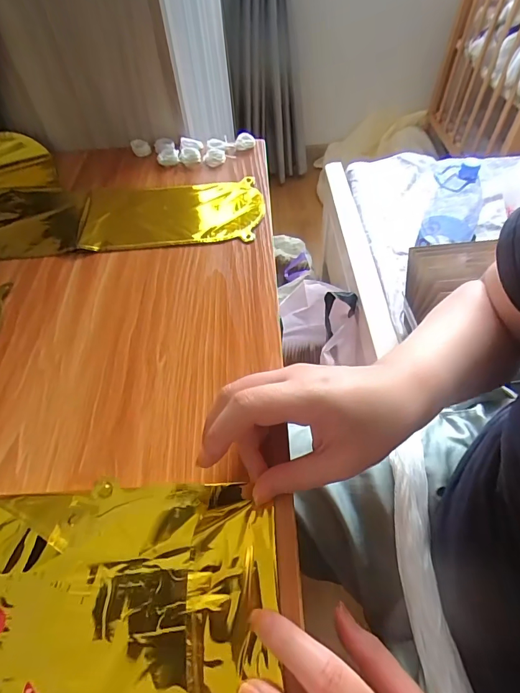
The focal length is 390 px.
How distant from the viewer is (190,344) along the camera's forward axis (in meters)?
0.331

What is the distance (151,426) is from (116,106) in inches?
18.51

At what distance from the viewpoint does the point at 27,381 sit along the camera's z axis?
31.4 centimetres

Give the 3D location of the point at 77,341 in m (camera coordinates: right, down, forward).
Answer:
(-0.159, -0.004, 0.338)

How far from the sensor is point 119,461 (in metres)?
0.268

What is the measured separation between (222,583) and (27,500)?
0.132 meters

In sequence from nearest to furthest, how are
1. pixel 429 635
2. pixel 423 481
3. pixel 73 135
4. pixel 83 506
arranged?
1. pixel 83 506
2. pixel 429 635
3. pixel 423 481
4. pixel 73 135

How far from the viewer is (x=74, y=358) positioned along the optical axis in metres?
0.326

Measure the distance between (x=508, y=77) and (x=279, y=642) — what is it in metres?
1.494

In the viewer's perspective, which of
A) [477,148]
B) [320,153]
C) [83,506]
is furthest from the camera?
[320,153]

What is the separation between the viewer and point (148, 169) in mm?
518

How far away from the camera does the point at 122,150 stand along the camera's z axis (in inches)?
21.73

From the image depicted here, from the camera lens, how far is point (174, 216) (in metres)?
0.444

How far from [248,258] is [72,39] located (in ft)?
1.155

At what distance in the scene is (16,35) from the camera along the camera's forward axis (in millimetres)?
452

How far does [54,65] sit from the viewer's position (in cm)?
48.3

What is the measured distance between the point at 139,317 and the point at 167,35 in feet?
1.213

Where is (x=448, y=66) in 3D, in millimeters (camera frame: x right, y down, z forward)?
(699, -1037, 1435)

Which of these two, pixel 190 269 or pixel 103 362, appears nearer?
pixel 103 362

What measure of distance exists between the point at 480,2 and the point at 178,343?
1580 millimetres

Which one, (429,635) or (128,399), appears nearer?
(128,399)

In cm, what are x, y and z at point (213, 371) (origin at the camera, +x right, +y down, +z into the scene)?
(-3.8, 2.0, 31.6)
